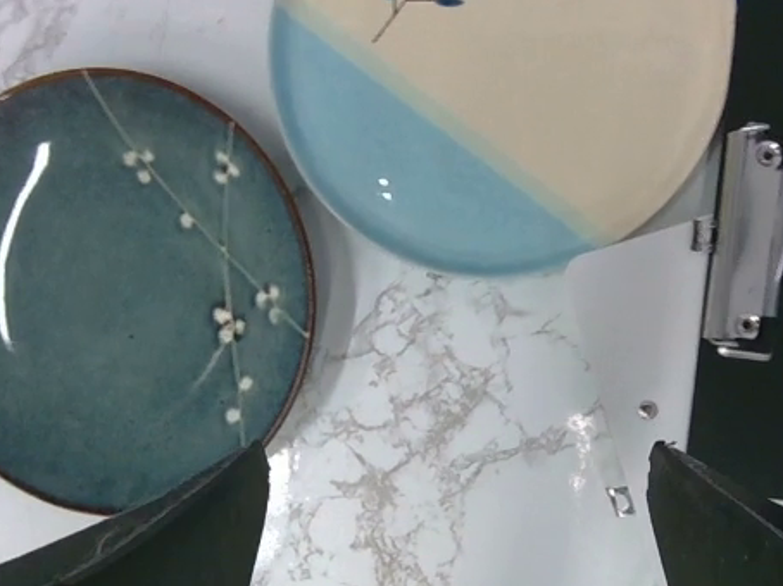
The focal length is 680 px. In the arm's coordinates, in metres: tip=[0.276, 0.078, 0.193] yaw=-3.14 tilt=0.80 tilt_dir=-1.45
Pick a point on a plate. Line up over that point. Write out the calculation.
Plate: at (495, 111)
Going straight down, the gripper lands at: (505, 383)
Gap right in the image ≈ -0.004 m
Gap up in the image ≈ 0.126 m
Image right, in the arm's axes = (cos(yaw), sin(yaw)) = (cos(-3.14), sin(-3.14)) = (-1.000, -0.002)
Image up, in the arm's axes = (-sin(yaw), cos(yaw)) = (0.002, -1.000)
Move = gap right × image right + gap up × image up = -0.004 × (-1.000, -0.002) + 0.126 × (0.002, -1.000) = (0.004, -0.126) m
Target = tip + move = (0.276, 0.078) + (0.004, -0.126) = (0.280, -0.048) m
Length of the move = √(0.004² + (-0.126)²) = 0.126 m
Lined up already (within 0.02 m)? 0.126 ≥ 0.02, so no
